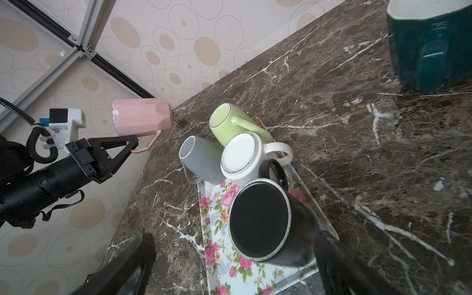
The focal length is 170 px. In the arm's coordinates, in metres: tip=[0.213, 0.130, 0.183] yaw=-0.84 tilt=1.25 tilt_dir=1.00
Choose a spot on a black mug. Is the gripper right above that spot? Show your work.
Black mug: at (272, 223)
Where the gripper would land: (324, 265)
Gap right in the image ≈ -0.011 m
Gap up in the image ≈ 0.028 m
Image right, in the arm's axes = (cos(yaw), sin(yaw)) = (cos(-0.84), sin(-0.84)) = (0.667, -0.745)
Image up, in the arm's axes = (-sin(yaw), cos(yaw)) = (0.745, 0.667)
Move = gap right × image right + gap up × image up = -0.011 × (0.667, -0.745) + 0.028 × (0.745, 0.667) = (0.014, 0.027) m
Goal = tip + move = (0.213, 0.130) + (0.014, 0.027) = (0.227, 0.157) m
Length of the move = √(0.014² + 0.027²) = 0.030 m
Lined up (within 0.02 m)? 0.030 ≥ 0.02, so no
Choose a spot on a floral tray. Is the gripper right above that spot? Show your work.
Floral tray: at (235, 275)
Where the gripper would land: (324, 265)
Gap right in the image ≈ -0.136 m
Gap up in the image ≈ -0.003 m
Image right, in the arm's axes = (cos(yaw), sin(yaw)) = (cos(-0.84), sin(-0.84)) = (0.667, -0.745)
Image up, in the arm's axes = (-sin(yaw), cos(yaw)) = (0.745, 0.667)
Move = gap right × image right + gap up × image up = -0.136 × (0.667, -0.745) + (-0.003) × (0.745, 0.667) = (-0.093, 0.099) m
Goal = tip + move = (0.213, 0.130) + (-0.093, 0.099) = (0.120, 0.229) m
Length of the move = √((-0.093)² + 0.099²) = 0.136 m
Lined up (within 0.02 m)? 0.136 ≥ 0.02, so no
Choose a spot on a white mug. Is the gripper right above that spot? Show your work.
White mug: at (246, 151)
Where the gripper would land: (324, 265)
Gap right in the image ≈ -0.045 m
Gap up in the image ≈ 0.136 m
Image right, in the arm's axes = (cos(yaw), sin(yaw)) = (cos(-0.84), sin(-0.84)) = (0.667, -0.745)
Image up, in the arm's axes = (-sin(yaw), cos(yaw)) = (0.745, 0.667)
Move = gap right × image right + gap up × image up = -0.045 × (0.667, -0.745) + 0.136 × (0.745, 0.667) = (0.071, 0.124) m
Goal = tip + move = (0.213, 0.130) + (0.071, 0.124) = (0.284, 0.254) m
Length of the move = √(0.071² + 0.124²) = 0.143 m
Lined up (within 0.02 m)? 0.143 ≥ 0.02, so no
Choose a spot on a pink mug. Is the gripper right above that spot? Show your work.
Pink mug: at (141, 116)
Where the gripper would land: (324, 265)
Gap right in the image ≈ -0.236 m
Gap up in the image ≈ 0.253 m
Image right, in the arm's axes = (cos(yaw), sin(yaw)) = (cos(-0.84), sin(-0.84)) = (0.667, -0.745)
Image up, in the arm's axes = (-sin(yaw), cos(yaw)) = (0.745, 0.667)
Move = gap right × image right + gap up × image up = -0.236 × (0.667, -0.745) + 0.253 × (0.745, 0.667) = (0.031, 0.345) m
Goal = tip + move = (0.213, 0.130) + (0.031, 0.345) = (0.244, 0.475) m
Length of the move = √(0.031² + 0.345²) = 0.346 m
Lined up (within 0.02 m)? 0.346 ≥ 0.02, so no
